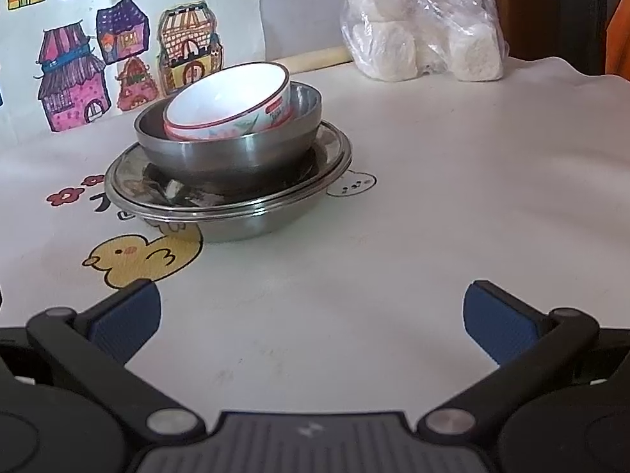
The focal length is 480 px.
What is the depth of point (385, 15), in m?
0.536
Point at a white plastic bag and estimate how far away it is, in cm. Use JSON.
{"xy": [418, 14], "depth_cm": 53.2}
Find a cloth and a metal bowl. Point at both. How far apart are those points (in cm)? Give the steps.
Cloth: at (592, 193), depth ≈ 28.2 cm
Metal bowl: at (250, 161), depth ≈ 26.8 cm
Difference across the image ≈ 22.7 cm
Depth difference = 28.2 - 26.8 = 1.4 cm
Distance = sqrt(difference across the image^2 + depth difference^2) = sqrt(22.7^2 + 1.4^2) = 22.7 cm
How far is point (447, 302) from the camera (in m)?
0.209
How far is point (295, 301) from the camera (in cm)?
22.0
